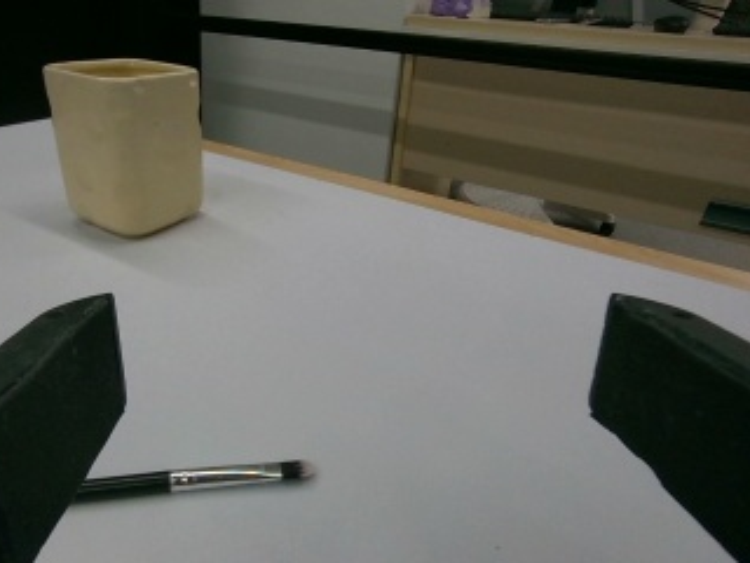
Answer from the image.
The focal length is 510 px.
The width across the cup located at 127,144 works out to 97 mm.
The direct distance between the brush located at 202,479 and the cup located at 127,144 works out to 225 mm.
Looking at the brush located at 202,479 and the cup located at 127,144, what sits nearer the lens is the brush.
